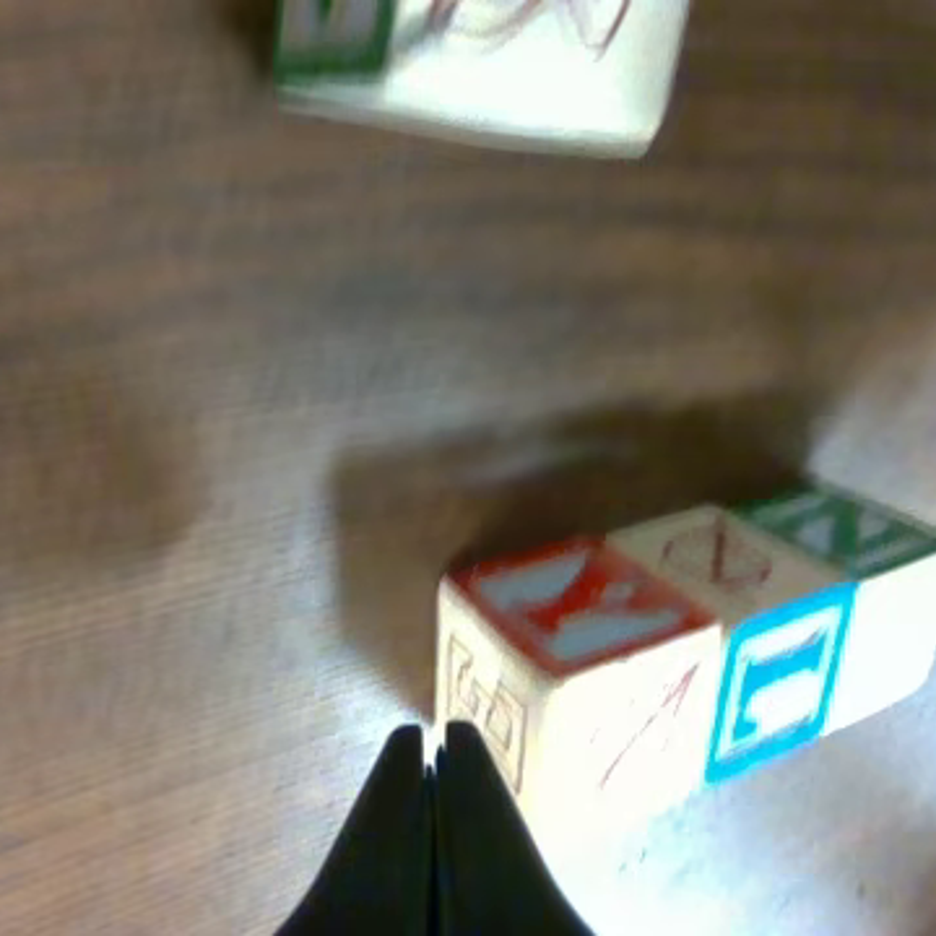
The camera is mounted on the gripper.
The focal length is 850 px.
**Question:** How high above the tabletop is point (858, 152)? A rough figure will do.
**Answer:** about 0 inches

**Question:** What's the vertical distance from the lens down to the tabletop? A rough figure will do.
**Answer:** about 4 inches

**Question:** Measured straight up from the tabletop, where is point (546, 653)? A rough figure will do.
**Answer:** about 1 inch

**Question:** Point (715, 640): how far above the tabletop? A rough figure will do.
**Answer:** about 1 inch

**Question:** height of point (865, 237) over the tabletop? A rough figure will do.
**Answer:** about 0 inches

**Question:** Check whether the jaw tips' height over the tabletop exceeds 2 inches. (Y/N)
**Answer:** N

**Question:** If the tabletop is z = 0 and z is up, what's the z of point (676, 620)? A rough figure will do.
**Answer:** about 1 inch

